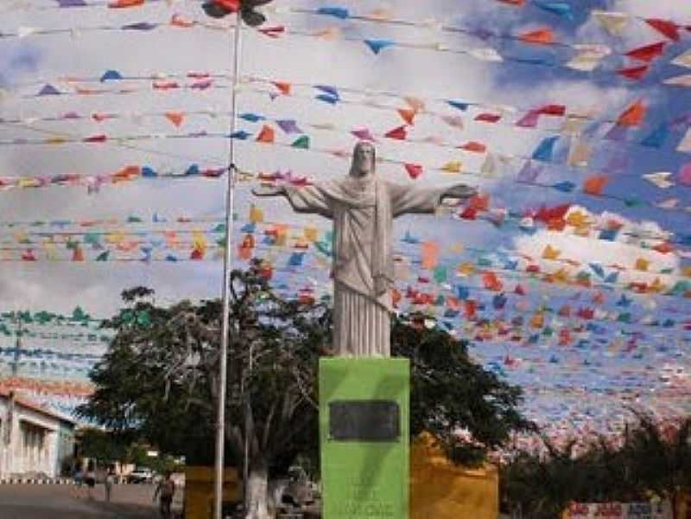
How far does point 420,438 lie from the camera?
3353cm

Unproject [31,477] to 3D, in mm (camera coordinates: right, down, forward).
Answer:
(-18911, 13084, 71312)

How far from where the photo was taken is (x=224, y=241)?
24.8m

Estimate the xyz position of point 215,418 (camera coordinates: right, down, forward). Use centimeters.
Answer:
(-324, 394, 2947)

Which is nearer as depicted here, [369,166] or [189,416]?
[369,166]

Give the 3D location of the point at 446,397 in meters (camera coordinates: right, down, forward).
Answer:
(2.82, 3.83, 32.88)

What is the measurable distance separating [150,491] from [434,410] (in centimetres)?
3589

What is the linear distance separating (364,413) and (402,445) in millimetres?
576

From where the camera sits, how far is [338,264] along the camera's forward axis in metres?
14.9

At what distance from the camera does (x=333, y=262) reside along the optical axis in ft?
49.4

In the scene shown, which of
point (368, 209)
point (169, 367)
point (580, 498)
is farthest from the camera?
point (580, 498)

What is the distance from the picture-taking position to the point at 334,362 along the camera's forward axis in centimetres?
1386

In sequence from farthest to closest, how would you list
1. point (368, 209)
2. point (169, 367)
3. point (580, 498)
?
point (580, 498) > point (169, 367) > point (368, 209)

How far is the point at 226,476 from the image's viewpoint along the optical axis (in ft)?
125

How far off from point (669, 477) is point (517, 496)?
53.9 ft

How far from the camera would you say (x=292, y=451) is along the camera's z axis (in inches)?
1364

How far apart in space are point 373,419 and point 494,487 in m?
22.7

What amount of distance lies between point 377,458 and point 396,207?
333 centimetres

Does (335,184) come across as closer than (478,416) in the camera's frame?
Yes

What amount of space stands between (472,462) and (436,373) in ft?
9.50

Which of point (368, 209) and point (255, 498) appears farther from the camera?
point (255, 498)

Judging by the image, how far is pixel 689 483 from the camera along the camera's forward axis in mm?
31469

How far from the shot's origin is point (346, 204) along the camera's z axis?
595 inches
